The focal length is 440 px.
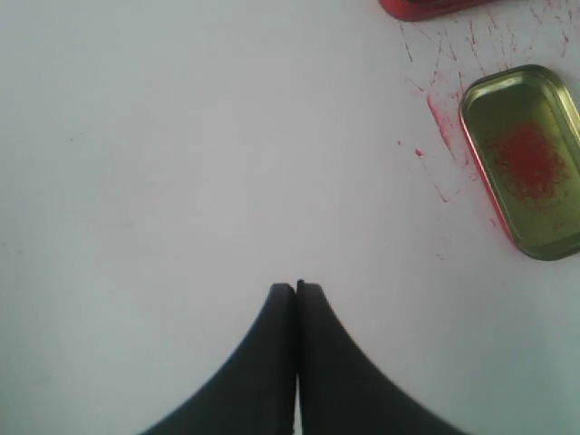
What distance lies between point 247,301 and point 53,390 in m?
0.123

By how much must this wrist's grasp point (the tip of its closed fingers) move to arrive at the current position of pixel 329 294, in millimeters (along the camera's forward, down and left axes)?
(172, 31, -25)

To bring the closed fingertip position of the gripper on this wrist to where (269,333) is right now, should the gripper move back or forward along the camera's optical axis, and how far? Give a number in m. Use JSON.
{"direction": "back", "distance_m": 0.031}

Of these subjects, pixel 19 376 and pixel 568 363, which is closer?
pixel 19 376

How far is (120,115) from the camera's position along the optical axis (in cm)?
30.0

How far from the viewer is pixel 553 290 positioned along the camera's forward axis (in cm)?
30.7

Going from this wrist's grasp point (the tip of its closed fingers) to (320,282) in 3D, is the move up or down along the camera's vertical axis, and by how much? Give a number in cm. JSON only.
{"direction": "down", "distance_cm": 2.4}

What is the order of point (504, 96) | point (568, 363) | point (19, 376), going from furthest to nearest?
point (504, 96) > point (568, 363) > point (19, 376)

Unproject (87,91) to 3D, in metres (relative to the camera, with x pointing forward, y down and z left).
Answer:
(0.301, -0.070, 0.135)

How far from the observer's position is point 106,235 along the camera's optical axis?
0.285 metres

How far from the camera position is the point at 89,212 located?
28.6 centimetres

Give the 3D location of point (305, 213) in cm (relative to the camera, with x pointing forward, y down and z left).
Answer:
(30.0, 1.1, -1.2)

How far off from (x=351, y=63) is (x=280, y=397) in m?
0.289

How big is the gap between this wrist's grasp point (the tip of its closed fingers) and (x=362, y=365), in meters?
0.043

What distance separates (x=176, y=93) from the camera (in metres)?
0.307

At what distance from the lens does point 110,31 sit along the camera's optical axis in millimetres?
311

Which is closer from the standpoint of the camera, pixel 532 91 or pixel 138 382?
pixel 138 382

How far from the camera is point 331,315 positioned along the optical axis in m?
0.097

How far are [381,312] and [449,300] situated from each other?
1.87 inches

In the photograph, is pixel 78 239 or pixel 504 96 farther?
pixel 504 96

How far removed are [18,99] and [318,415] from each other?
12.20 inches

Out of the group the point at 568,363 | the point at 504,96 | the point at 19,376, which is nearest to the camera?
the point at 19,376

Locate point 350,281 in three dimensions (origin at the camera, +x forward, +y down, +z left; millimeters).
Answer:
(294, 56, -41)

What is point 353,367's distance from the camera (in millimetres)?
77

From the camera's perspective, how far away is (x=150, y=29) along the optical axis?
1.030ft

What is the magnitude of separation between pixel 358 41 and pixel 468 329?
0.214 metres

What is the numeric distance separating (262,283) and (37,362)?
0.140 meters
